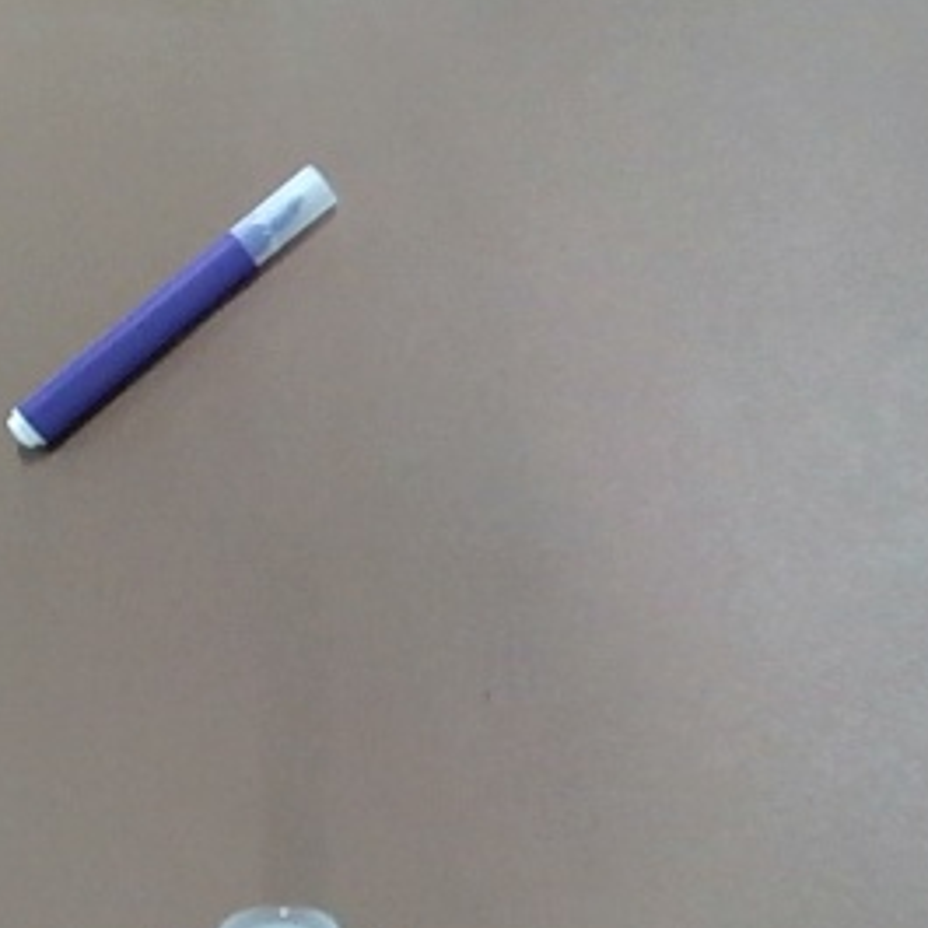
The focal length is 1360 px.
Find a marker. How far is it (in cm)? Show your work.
Pixel: (267, 232)
Edges: (18, 442), (324, 180)
Apparent span = √((324 − 18)² + (442 − 180)²) = 403 px
Actual span ≈ 13.3 cm
Distance from the camera = focal length × actual span / apparent span = 1360 × 13.3 / 403 = 44.9 cm
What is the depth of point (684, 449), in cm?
37.4
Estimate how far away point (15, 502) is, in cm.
44.0
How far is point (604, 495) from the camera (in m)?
0.375
